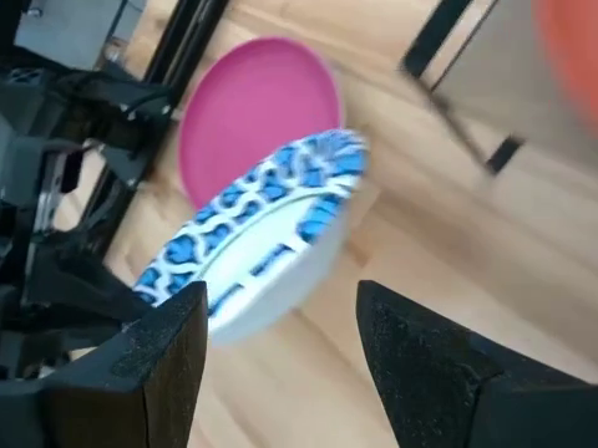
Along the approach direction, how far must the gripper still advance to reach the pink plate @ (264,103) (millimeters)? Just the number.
342
